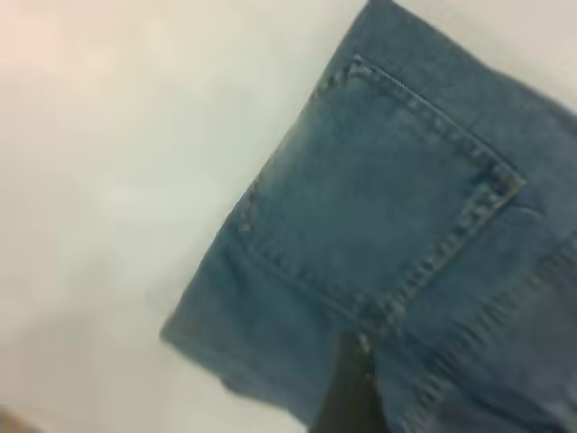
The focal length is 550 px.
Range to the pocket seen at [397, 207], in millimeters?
309 mm
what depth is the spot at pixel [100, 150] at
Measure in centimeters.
34.2 cm
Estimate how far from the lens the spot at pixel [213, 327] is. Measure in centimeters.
33.2 cm
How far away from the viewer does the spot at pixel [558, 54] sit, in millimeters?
292 mm
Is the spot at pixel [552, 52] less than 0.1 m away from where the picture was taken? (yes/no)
no
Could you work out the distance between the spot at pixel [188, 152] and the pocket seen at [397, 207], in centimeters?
12.6 cm
